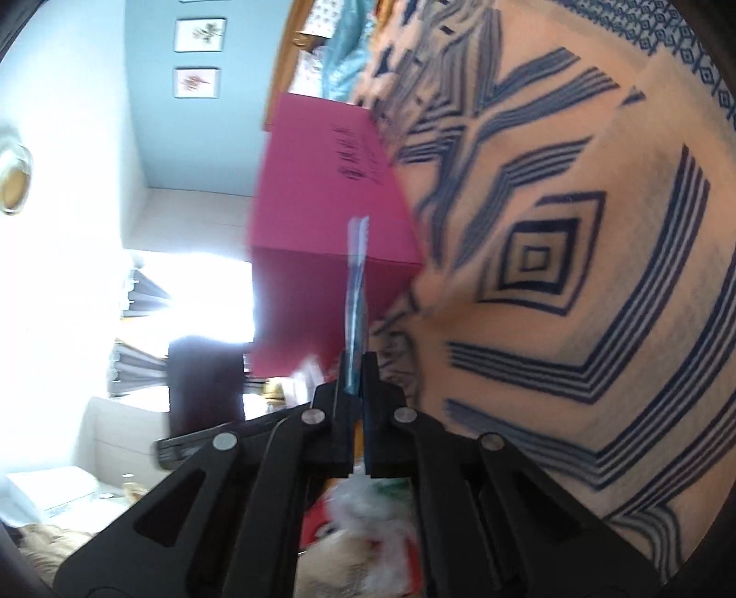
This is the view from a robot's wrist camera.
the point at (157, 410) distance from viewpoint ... 196 centimetres.
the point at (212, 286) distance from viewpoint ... 257 centimetres.
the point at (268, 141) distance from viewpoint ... 20 centimetres.
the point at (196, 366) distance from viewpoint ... 18 centimetres.
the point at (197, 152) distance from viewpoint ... 224 centimetres.
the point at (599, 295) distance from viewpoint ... 7 centimetres.
